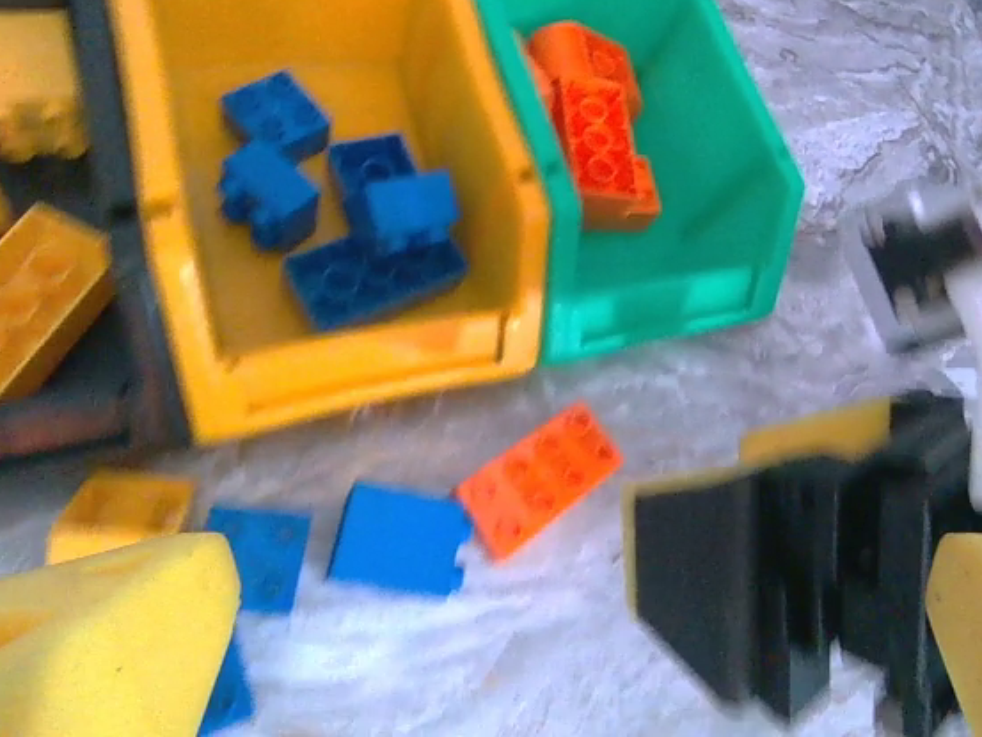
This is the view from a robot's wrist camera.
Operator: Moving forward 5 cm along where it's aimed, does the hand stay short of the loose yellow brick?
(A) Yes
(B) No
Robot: A
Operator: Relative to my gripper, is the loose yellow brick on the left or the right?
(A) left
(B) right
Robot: A
